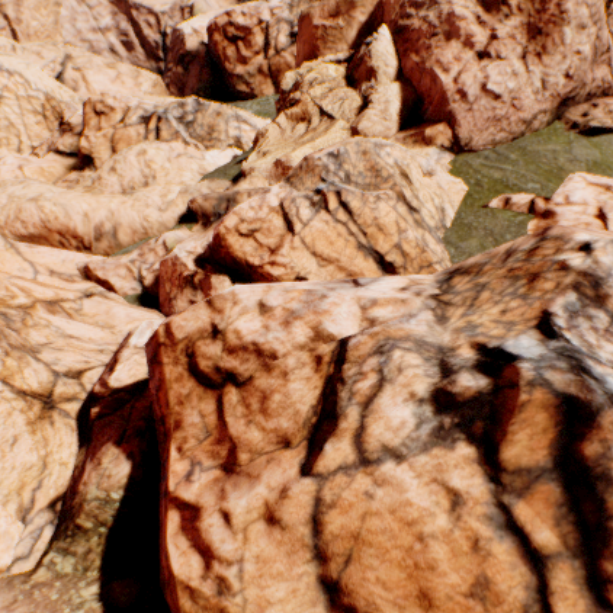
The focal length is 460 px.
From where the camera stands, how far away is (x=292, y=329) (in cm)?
669

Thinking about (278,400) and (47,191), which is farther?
(47,191)

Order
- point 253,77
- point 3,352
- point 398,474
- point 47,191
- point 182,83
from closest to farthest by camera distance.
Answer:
1. point 398,474
2. point 3,352
3. point 47,191
4. point 253,77
5. point 182,83

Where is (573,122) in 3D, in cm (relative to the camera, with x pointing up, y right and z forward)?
(569, 842, 1516)

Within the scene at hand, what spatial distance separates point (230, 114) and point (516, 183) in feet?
86.7

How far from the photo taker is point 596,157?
1426cm

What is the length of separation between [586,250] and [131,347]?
28.0ft

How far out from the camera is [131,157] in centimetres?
1883

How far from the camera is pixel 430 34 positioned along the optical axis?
676 inches

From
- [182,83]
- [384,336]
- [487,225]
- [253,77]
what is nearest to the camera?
[384,336]

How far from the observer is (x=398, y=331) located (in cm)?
587

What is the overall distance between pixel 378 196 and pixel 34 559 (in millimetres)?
10555

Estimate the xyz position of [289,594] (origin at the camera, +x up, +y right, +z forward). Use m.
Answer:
(-3.19, -0.18, 4.81)

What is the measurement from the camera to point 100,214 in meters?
15.4

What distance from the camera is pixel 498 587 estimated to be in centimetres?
422

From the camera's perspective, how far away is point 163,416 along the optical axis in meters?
7.30

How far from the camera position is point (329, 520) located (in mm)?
4904

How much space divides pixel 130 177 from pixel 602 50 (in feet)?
54.9

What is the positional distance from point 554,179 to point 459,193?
2.66 meters

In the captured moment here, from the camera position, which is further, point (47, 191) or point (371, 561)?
point (47, 191)

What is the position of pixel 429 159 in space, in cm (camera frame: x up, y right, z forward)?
(460, 393, 1530)

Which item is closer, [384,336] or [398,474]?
[398,474]

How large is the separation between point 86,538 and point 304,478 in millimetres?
4624
